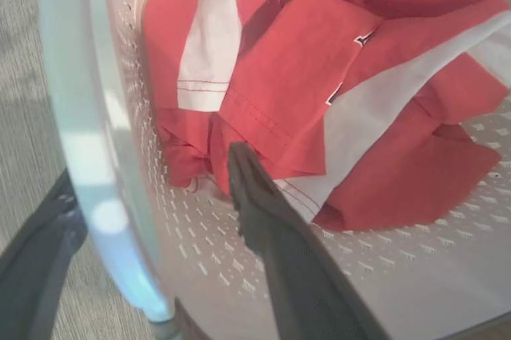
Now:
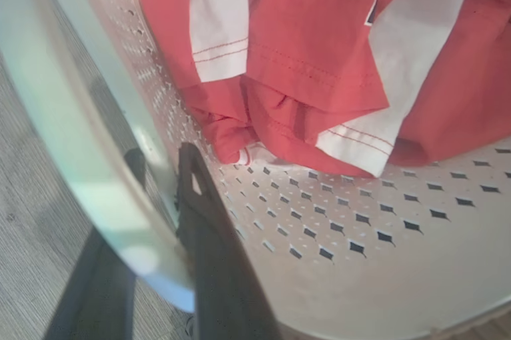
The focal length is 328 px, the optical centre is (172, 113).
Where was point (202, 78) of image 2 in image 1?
moved
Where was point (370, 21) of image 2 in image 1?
moved
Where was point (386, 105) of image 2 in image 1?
moved
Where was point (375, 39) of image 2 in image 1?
moved
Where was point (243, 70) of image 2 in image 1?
moved
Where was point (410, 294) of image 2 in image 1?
out of view
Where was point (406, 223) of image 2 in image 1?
out of view
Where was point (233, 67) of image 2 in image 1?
moved
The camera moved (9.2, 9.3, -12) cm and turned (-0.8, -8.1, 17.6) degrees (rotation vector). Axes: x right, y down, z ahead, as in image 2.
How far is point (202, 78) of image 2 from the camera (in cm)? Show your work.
Same point in image 1: it moved, so can't triangulate
Depth by eye ~ 17.1 cm
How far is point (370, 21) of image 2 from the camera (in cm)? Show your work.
Same point in image 1: it moved, so can't triangulate
Depth by eye ~ 14.0 cm
